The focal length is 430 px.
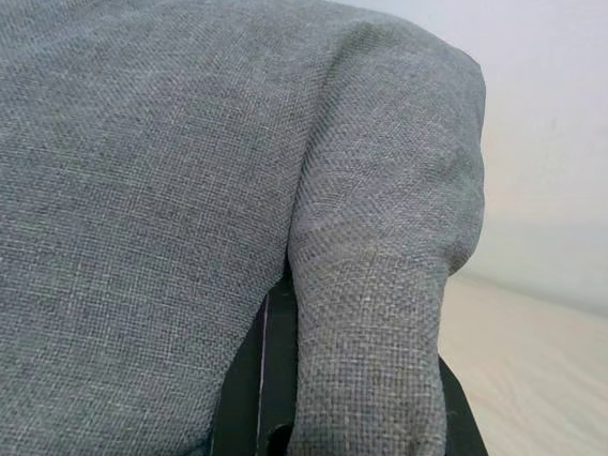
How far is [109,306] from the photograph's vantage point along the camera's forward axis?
0.08m

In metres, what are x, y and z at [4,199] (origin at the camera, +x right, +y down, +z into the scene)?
(-0.056, -0.005, 0.080)

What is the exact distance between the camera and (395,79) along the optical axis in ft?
0.40

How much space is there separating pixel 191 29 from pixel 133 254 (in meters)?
0.07

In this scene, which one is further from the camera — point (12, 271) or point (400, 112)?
point (400, 112)

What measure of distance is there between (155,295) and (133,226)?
0.01m

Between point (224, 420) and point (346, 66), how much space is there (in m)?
0.10

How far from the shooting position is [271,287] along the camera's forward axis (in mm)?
94

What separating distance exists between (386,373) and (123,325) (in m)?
0.05

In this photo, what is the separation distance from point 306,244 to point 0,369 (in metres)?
0.06

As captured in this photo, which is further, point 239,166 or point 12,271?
point 239,166

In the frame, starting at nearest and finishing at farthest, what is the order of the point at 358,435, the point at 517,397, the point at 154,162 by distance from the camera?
the point at 358,435 < the point at 154,162 < the point at 517,397

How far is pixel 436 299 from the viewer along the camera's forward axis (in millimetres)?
74

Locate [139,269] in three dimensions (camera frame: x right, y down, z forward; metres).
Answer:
(-0.032, 0.008, 0.083)

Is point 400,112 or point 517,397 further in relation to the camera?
point 517,397

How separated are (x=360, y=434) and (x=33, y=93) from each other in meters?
0.09

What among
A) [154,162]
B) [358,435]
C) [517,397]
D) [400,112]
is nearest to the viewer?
[358,435]

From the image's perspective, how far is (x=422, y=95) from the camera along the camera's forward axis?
0.12m

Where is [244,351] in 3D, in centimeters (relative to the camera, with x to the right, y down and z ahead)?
(-1.0, 2.2, 7.6)

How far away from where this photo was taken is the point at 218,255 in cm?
9.1

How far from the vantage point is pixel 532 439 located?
57.6 cm

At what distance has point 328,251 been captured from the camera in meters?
0.08

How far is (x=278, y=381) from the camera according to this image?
0.07 m
